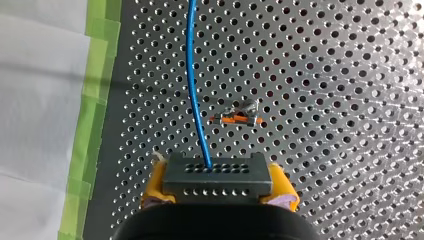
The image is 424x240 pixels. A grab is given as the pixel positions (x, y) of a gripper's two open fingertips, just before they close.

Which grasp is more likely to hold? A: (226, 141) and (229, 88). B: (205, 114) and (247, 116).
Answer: A

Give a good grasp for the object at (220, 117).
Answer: [[238, 134], [240, 97]]

